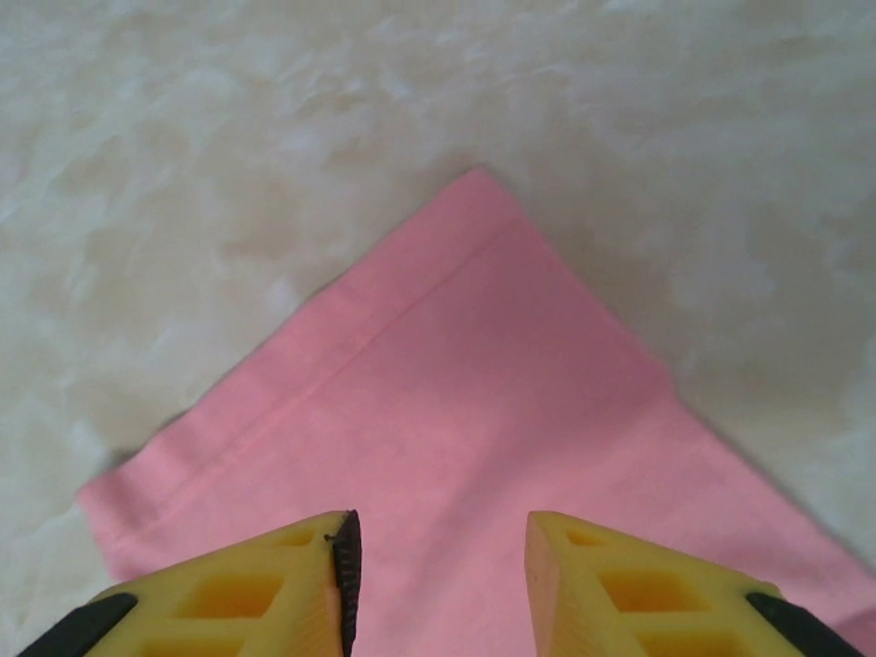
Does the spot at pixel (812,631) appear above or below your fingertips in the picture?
In the picture, the spot at pixel (812,631) is below the fingertips.
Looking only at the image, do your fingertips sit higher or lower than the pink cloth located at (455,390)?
In the image, the fingertips appear lower than the pink cloth located at (455,390).
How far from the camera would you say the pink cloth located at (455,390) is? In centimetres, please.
Roughly 16.3 cm from the viewpoint.
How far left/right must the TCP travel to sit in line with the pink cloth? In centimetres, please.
I'd say 0.5 cm right.
